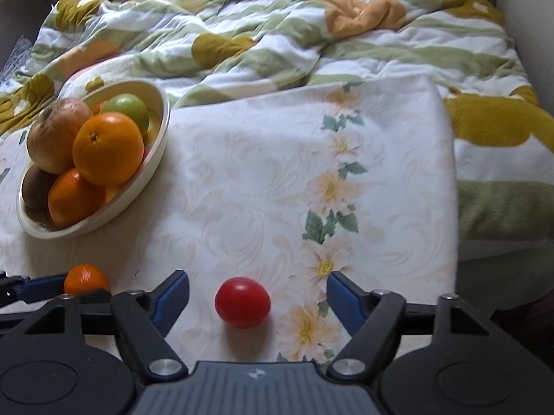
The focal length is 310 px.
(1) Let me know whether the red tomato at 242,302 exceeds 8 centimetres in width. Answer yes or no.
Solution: No
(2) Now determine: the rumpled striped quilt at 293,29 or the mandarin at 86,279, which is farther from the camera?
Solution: The rumpled striped quilt
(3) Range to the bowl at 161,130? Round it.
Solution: 0.24 metres
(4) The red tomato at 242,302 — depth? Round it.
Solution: 0.17 metres
